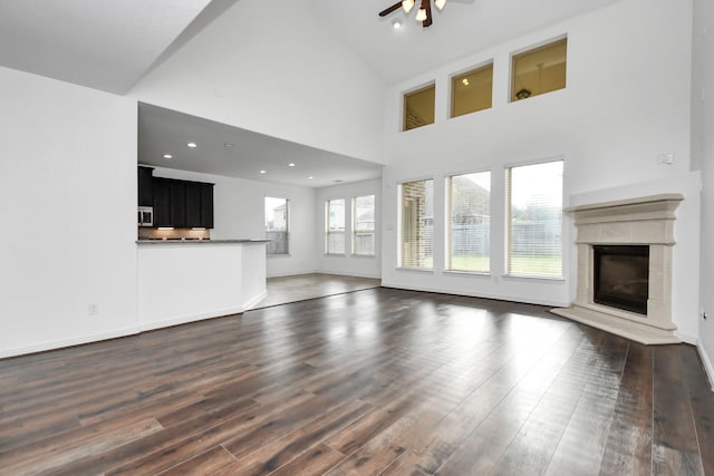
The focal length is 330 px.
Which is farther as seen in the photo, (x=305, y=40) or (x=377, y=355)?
(x=305, y=40)

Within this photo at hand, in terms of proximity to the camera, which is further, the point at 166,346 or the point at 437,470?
the point at 166,346

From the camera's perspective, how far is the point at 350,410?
210 centimetres

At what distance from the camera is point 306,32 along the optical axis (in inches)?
221

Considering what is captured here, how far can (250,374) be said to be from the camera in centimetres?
268

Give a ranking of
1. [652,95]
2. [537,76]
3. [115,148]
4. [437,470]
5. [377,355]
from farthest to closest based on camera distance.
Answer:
[537,76], [652,95], [115,148], [377,355], [437,470]

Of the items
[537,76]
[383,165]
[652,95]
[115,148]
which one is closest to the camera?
[115,148]

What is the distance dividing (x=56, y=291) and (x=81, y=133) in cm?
165

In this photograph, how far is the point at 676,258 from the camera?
3.67 metres

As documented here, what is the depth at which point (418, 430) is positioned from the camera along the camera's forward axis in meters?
1.88

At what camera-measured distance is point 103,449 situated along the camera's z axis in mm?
1721

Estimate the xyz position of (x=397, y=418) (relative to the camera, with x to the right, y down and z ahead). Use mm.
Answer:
(246, 1093, 2012)

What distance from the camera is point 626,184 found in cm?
440

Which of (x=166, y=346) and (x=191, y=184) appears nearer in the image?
(x=166, y=346)

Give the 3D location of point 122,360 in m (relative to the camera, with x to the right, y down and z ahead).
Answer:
(-2.13, 1.11, 3.02)

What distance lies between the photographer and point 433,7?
570cm

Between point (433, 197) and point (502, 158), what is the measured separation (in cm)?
149

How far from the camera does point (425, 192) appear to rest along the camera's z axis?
6969 millimetres

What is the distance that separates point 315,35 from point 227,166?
329cm

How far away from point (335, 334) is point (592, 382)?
93.6 inches

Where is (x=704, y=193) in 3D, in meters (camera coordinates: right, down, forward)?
(3.37, -0.43, 3.22)

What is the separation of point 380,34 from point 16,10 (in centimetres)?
529

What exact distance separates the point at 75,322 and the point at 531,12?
7.33 meters
